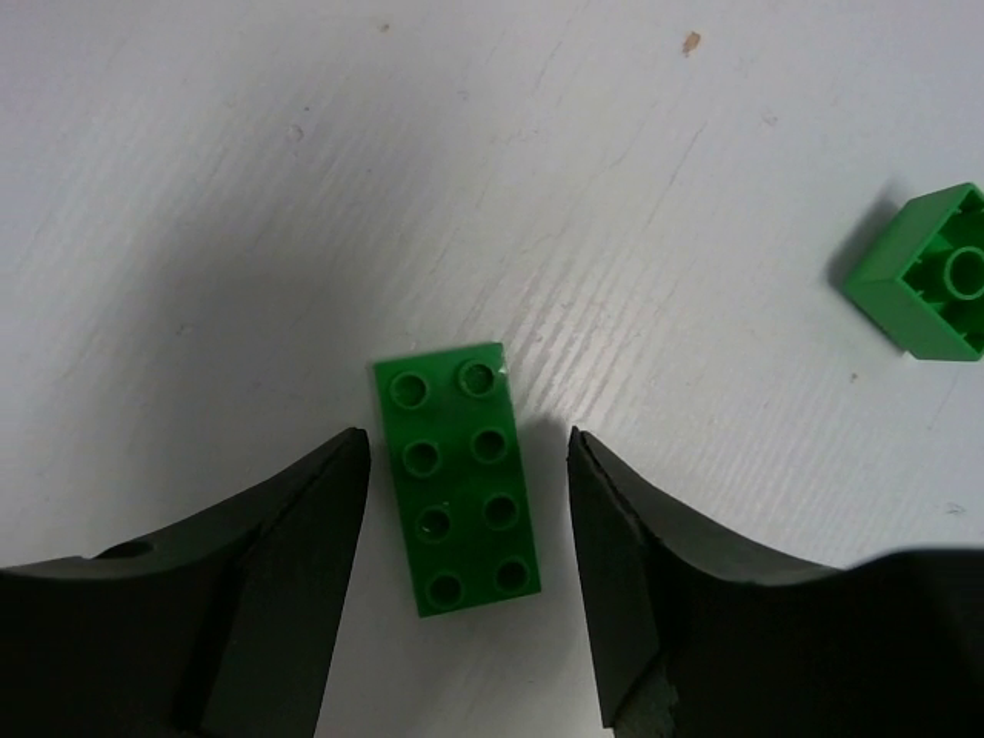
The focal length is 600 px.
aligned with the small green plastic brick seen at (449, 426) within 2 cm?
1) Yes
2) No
1) Yes

